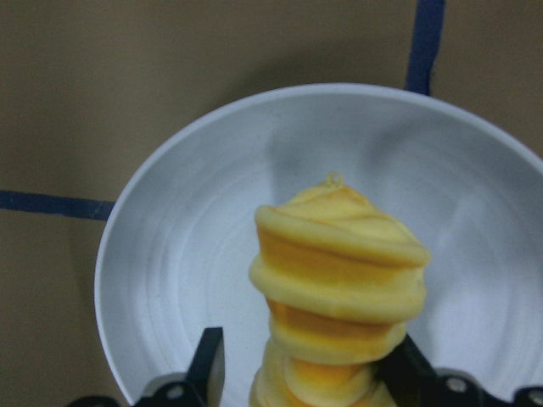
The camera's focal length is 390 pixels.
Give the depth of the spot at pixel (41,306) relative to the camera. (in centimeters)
21.6

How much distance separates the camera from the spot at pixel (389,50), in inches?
5.8

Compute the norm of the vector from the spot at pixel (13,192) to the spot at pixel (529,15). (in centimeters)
23.6

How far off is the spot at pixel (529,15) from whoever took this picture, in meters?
0.136

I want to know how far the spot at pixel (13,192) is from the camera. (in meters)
0.198

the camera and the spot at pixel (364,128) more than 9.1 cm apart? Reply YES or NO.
YES

